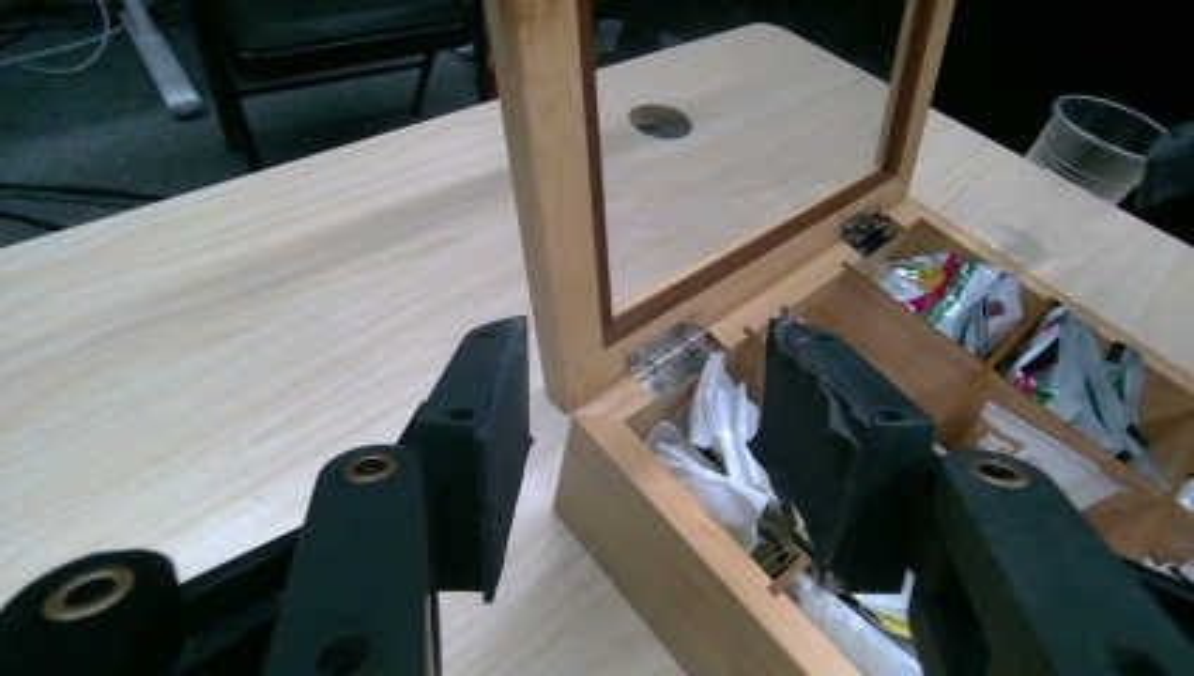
Q1. Reading the image line by line, starting at the top like a page of text, which of the cup or the lid hinge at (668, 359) comes earlier?
A: the cup B: the lid hinge
A1. A

Q2. Which side of the cup would you tap to send it toward the middle of the picture, right or left?
A: right B: left
A2. A

Q3. The arm must reach the cup, starting from the lid hinge; which direction across the image is that, right or left?
A: right B: left
A3. A

Q4. If an ultrasonic sensor beside the lens pinged both, which echo would return last: the cup or the lid hinge?
A: the lid hinge B: the cup
A4. B

Q5. Judging sizes from this photo as if everything were the same distance away, would you underestimate or overestimate the size of the cup relative to the lid hinge?
A: underestimate B: overestimate
A5. A

